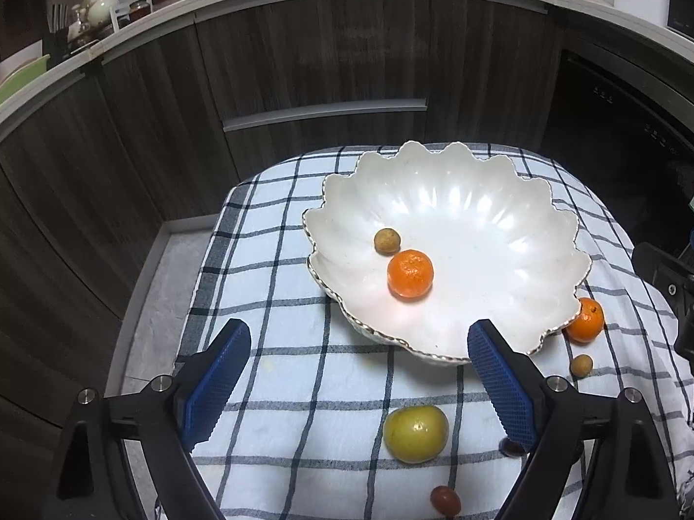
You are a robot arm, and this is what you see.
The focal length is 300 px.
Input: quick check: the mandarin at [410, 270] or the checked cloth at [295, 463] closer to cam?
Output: the checked cloth
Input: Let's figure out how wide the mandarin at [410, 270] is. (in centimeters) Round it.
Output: 4 cm
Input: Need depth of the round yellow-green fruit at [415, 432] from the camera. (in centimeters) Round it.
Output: 17 cm
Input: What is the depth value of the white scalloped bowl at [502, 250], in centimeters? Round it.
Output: 32 cm
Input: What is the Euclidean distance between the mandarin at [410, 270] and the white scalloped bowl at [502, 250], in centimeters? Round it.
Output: 13 cm
